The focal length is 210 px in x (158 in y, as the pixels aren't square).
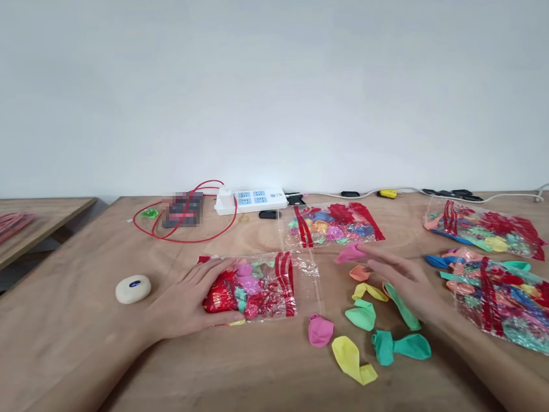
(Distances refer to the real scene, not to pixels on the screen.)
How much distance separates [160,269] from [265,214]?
0.896 ft

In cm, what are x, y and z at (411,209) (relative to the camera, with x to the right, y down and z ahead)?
(40.0, 1.3, 56.0)

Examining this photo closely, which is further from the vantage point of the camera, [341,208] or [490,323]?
[341,208]

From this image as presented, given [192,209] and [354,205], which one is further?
[192,209]

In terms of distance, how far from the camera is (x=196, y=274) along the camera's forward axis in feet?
1.273

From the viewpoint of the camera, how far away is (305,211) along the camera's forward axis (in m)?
0.520

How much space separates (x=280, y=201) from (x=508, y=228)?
0.557m

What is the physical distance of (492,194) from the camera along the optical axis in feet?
1.962

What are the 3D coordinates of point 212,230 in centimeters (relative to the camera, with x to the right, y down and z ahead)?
(-14.8, 7.9, 52.9)

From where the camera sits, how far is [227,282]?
367 millimetres

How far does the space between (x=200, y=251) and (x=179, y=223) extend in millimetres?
128

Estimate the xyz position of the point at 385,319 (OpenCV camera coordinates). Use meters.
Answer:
(0.184, 0.248, 0.327)

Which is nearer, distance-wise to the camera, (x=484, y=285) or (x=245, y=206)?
(x=484, y=285)

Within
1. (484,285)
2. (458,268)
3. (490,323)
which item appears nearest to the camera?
(490,323)

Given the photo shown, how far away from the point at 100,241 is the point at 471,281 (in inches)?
30.57

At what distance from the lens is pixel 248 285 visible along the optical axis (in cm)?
36.1

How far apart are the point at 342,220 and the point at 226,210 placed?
0.970 feet

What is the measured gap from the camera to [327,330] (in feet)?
1.034

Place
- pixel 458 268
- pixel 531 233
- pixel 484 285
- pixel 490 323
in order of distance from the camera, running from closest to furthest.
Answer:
pixel 490 323 → pixel 484 285 → pixel 458 268 → pixel 531 233

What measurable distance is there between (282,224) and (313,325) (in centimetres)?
26.9

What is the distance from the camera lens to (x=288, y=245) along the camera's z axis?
0.460m

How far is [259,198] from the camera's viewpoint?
58.3cm

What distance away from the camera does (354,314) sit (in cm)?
32.6
